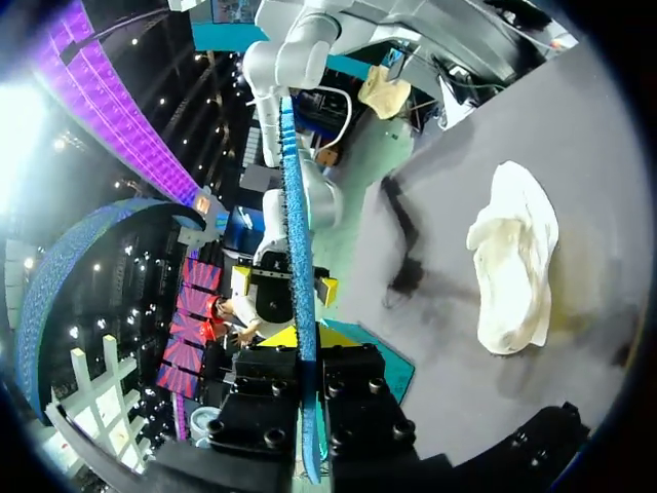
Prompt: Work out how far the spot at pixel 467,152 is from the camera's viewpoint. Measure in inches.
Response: roughly 15.4 inches

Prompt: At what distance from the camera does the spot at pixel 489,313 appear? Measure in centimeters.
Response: roughly 20.4 centimeters

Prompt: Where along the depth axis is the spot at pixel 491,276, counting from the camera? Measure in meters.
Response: roughly 0.220 meters

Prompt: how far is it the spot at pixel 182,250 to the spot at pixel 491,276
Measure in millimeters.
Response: roughly 6328 millimeters

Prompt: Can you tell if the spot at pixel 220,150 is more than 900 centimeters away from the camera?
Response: no

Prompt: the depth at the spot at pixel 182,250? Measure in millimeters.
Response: roughly 5103 millimeters

